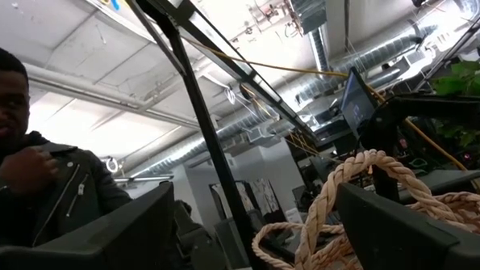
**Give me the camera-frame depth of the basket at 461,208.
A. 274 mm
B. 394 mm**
A. 274 mm

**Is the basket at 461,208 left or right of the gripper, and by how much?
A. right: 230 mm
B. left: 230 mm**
A. right: 230 mm

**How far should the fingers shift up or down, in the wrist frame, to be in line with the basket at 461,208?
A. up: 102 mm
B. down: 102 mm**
B. down: 102 mm

